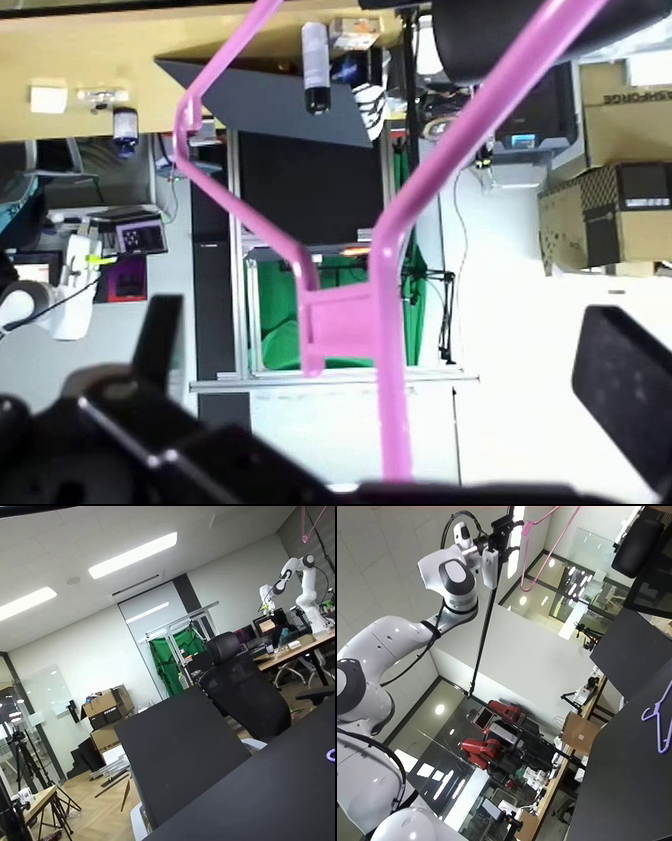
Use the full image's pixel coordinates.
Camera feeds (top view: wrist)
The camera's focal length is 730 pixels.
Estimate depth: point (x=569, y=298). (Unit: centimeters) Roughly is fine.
424 centimeters.
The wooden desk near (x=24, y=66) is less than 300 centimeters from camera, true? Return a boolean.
True
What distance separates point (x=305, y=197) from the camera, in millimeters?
2598 millimeters.
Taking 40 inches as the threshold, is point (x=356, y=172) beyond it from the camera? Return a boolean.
True
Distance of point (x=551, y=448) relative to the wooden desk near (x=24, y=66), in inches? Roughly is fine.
139 inches.
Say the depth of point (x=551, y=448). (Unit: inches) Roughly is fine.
164 inches.
